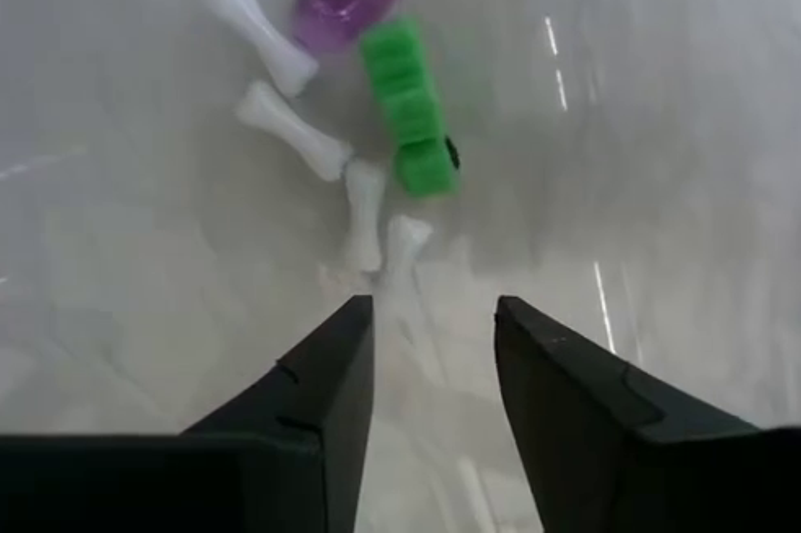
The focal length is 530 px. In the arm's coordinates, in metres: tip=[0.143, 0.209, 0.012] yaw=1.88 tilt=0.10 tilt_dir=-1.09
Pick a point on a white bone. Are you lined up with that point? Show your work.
White bone: at (364, 214)
Where the gripper would land: (449, 290)
Gap right in the picture ≈ -0.019 m
Gap up in the picture ≈ 0.019 m
Picture right, in the arm's axes = (cos(yaw), sin(yaw)) = (cos(1.88), sin(1.88)) = (-0.304, 0.953)
Picture up, in the arm's axes = (-sin(yaw), cos(yaw)) = (-0.953, -0.304)
Move = gap right × picture right + gap up × picture up = -0.019 × (-0.304, 0.953) + 0.019 × (-0.953, -0.304) = (-0.012, -0.024) m
Target = tip + move = (0.143, 0.209) + (-0.012, -0.024) = (0.131, 0.185) m
Length of the move = √((-0.012)² + (-0.024)²) = 0.027 m
Lined up (within 0.02 m)? 0.027 ≥ 0.02, so no
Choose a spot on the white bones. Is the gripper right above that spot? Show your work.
White bones: at (292, 126)
Where the gripper would land: (449, 290)
Gap right in the picture ≈ -0.033 m
Gap up in the picture ≈ 0.038 m
Picture right, in the arm's axes = (cos(yaw), sin(yaw)) = (cos(1.88), sin(1.88)) = (-0.304, 0.953)
Picture up, in the arm's axes = (-sin(yaw), cos(yaw)) = (-0.953, -0.304)
Move = gap right × picture right + gap up × picture up = -0.033 × (-0.304, 0.953) + 0.038 × (-0.953, -0.304) = (-0.026, -0.043) m
Target = tip + move = (0.143, 0.209) + (-0.026, -0.043) = (0.117, 0.166) m
Length of the move = √((-0.026)² + (-0.043)²) = 0.050 m
Lined up (within 0.02 m)? 0.050 ≥ 0.02, so no
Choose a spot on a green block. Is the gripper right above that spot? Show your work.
Green block: at (413, 105)
Where the gripper would land: (449, 290)
Gap right in the picture ≈ -0.008 m
Gap up in the picture ≈ 0.044 m
Picture right, in the arm's axes = (cos(yaw), sin(yaw)) = (cos(1.88), sin(1.88)) = (-0.304, 0.953)
Picture up, in the arm's axes = (-sin(yaw), cos(yaw)) = (-0.953, -0.304)
Move = gap right × picture right + gap up × picture up = -0.008 × (-0.304, 0.953) + 0.044 × (-0.953, -0.304) = (-0.039, -0.021) m
Target = tip + move = (0.143, 0.209) + (-0.039, -0.021) = (0.104, 0.188) m
Length of the move = √((-0.039)² + (-0.021)²) = 0.044 m
Lined up (within 0.02 m)? 0.044 ≥ 0.02, so no
